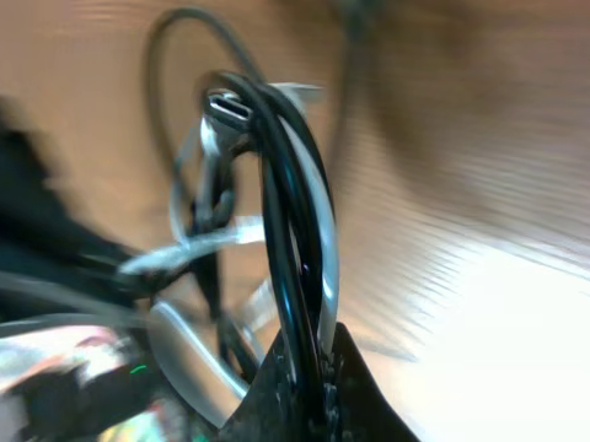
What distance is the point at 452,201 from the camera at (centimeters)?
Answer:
The camera sees the point at 452,201 at a depth of 19.5 centimeters.
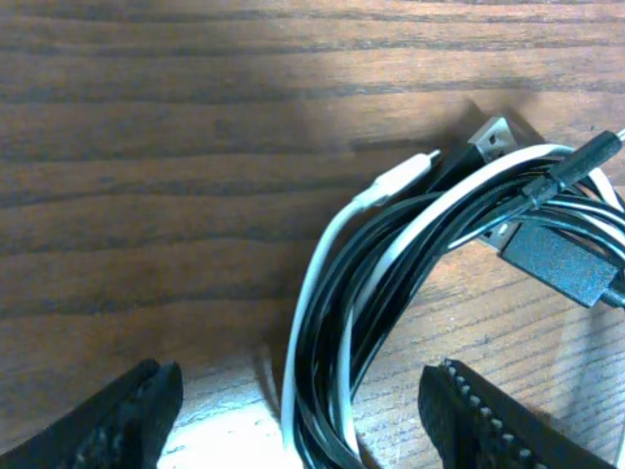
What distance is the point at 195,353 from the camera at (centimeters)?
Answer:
The camera sees the point at 195,353 at a depth of 10.5 centimeters.
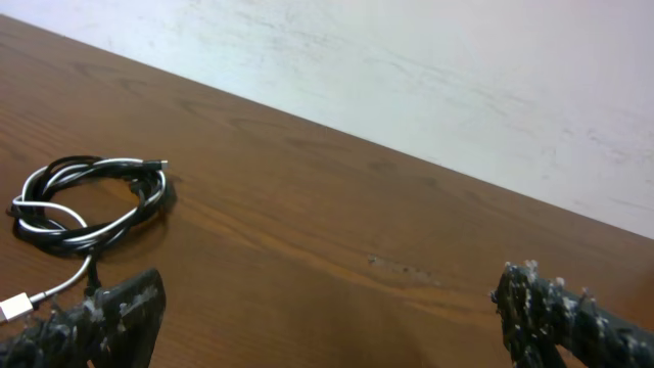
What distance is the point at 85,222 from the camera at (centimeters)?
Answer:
The camera sees the point at 85,222 at a depth of 29.8 centimeters.
